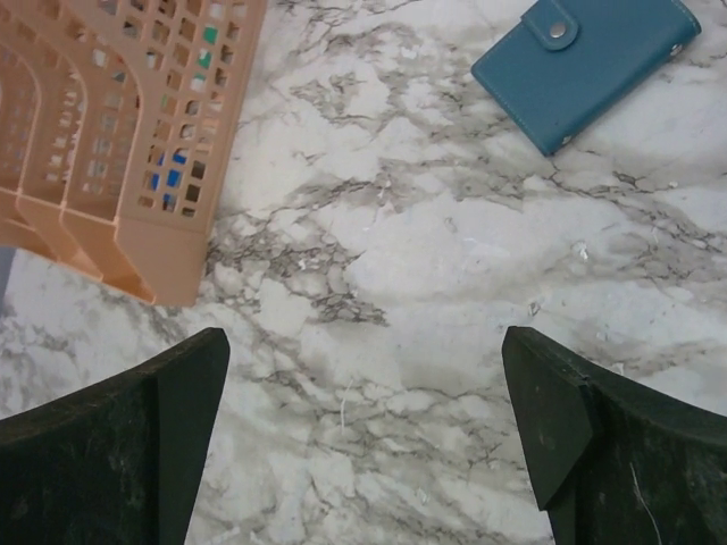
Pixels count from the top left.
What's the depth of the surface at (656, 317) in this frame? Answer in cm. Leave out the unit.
26.3
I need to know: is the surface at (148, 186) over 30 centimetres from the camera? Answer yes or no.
yes
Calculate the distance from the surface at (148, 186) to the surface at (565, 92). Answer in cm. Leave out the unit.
31.8
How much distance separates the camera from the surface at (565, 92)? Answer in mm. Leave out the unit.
284
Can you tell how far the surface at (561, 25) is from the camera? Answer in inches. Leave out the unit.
11.2
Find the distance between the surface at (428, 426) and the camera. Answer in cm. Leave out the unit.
32.7
